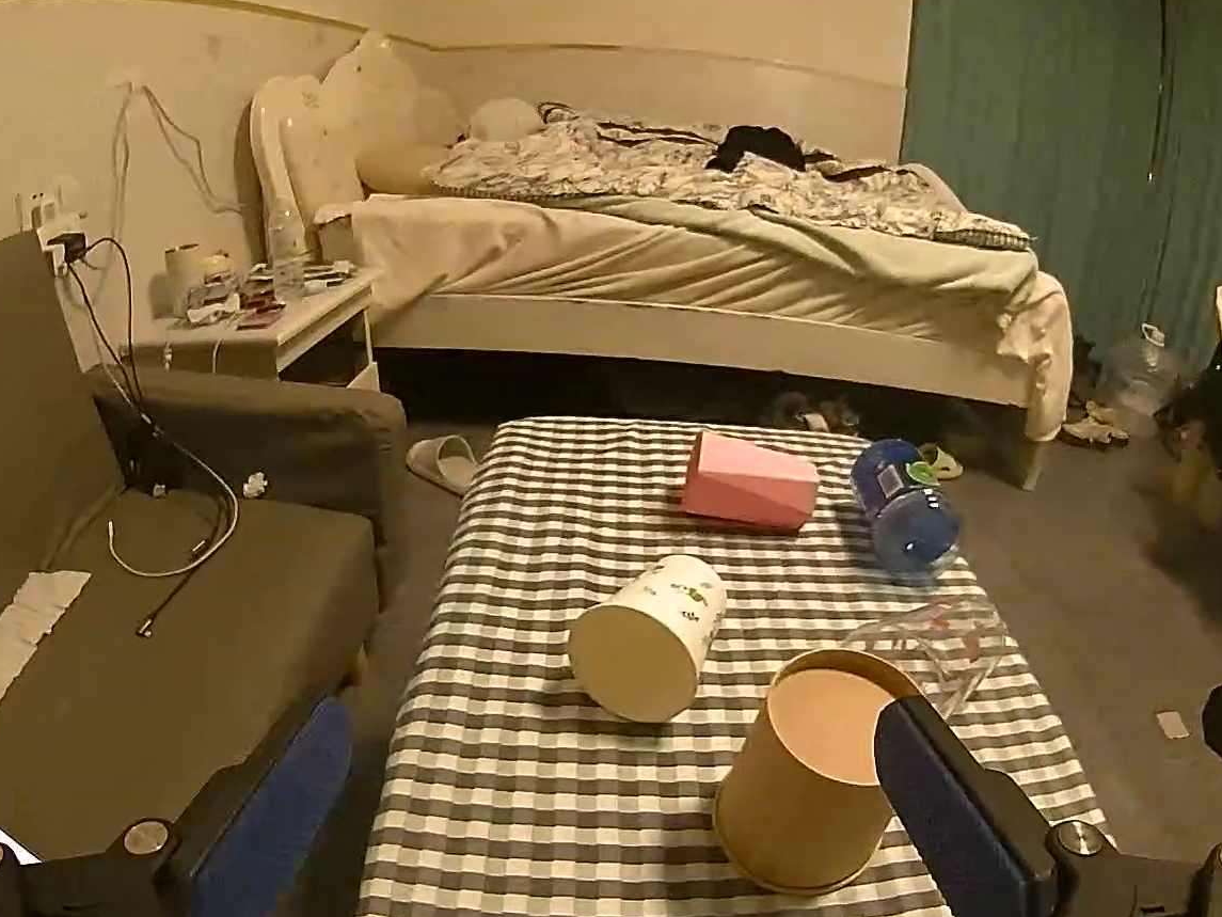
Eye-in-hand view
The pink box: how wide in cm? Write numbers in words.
Six centimetres
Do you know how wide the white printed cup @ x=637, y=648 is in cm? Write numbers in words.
Six centimetres
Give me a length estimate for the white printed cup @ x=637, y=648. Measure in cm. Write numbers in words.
Nine centimetres
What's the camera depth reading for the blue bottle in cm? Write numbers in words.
Forty-three centimetres
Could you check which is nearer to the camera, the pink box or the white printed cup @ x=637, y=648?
The white printed cup
